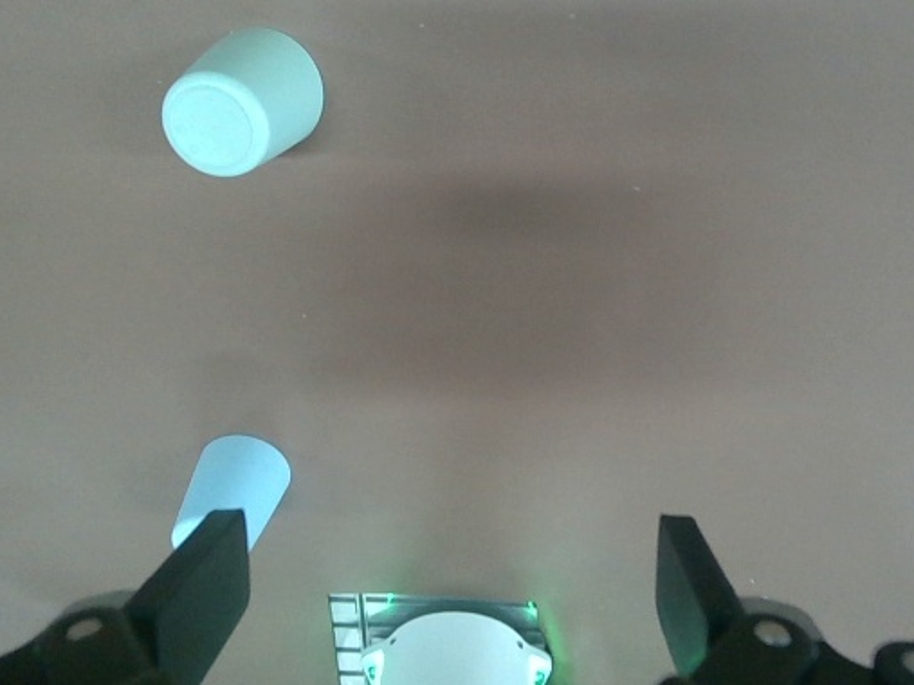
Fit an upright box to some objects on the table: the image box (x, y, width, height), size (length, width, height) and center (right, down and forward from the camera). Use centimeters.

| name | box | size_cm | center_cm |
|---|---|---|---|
| light blue cup | [162, 29, 162, 148] | [6.5, 6.2, 8.3] | [-11.7, -14.0, 39.5] |

